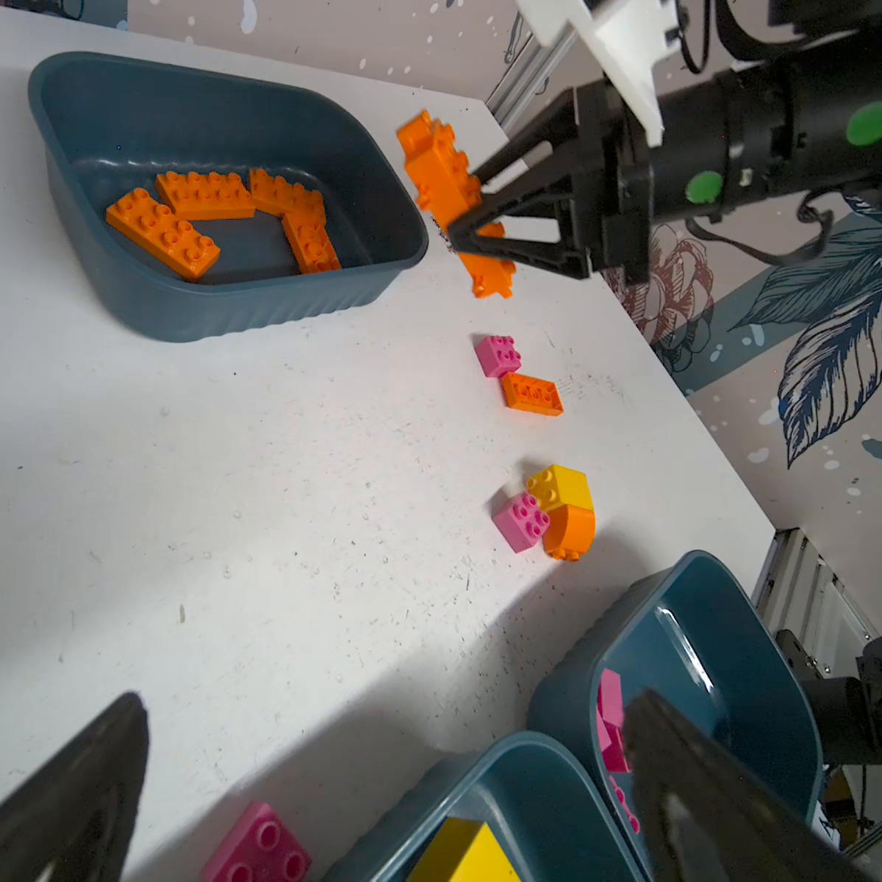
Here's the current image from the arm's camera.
Q1. Listing the pink lego located at 259,852 and the pink brick located at 499,356 by position from left to right, someone accidentally reversed the order. Which ended up last, the pink brick located at 499,356 or the pink lego located at 259,852?
(A) the pink brick
(B) the pink lego
A1. (B)

Q2. Once the picture is given a quarter turn to the right, is the pink brick located at 499,356 positioned higher or lower than the pink lego located at 259,852?
(A) lower
(B) higher
A2. (A)

Q3. If a left-to-right scan line sweeps across the photo, does it pass the gripper before or after the orange brick located at 136,215?
(A) after
(B) before
A3. (A)

Q4. If the orange brick located at 136,215 and the pink lego located at 259,852 swapped places, would the orange brick located at 136,215 end up closer to the camera than it is now?
(A) yes
(B) no
A4. (A)

Q5. Suppose the image is rotated 180 degrees. Which of the orange brick located at 136,215 or the pink lego located at 259,852 would end up nearer the top edge?
(A) the orange brick
(B) the pink lego
A5. (B)

